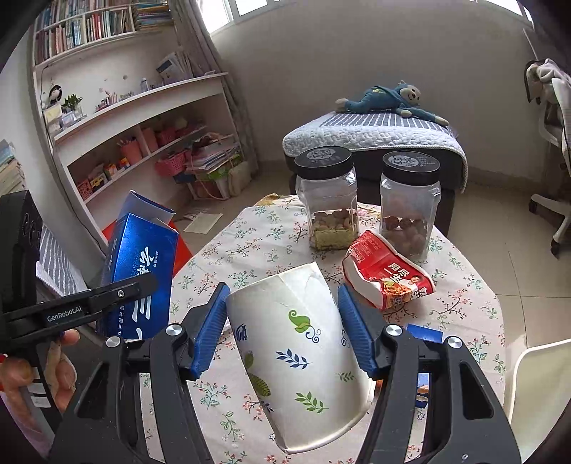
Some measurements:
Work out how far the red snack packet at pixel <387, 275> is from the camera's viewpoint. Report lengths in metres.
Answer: 0.279m
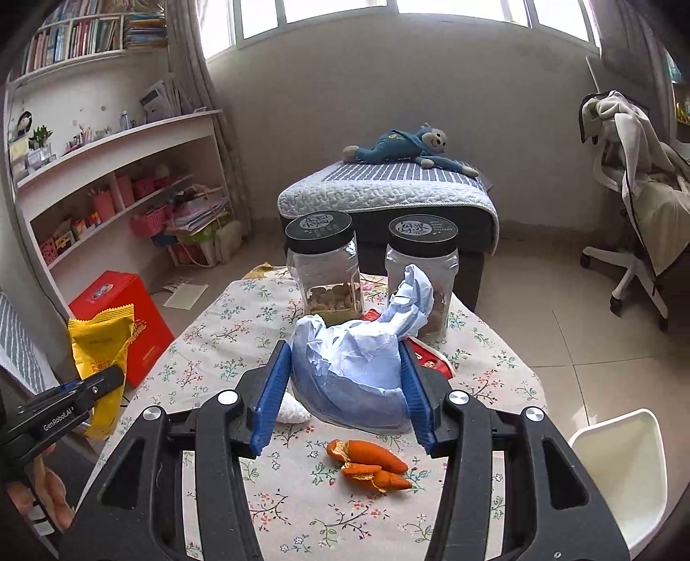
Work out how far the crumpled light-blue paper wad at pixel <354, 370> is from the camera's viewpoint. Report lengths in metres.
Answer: 0.100m
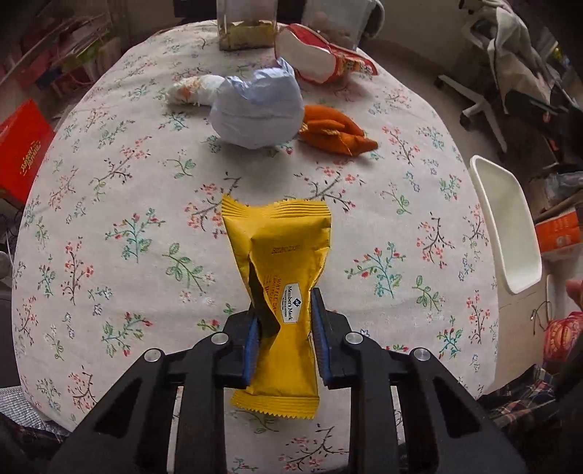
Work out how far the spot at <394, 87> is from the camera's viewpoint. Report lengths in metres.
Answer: 0.279m
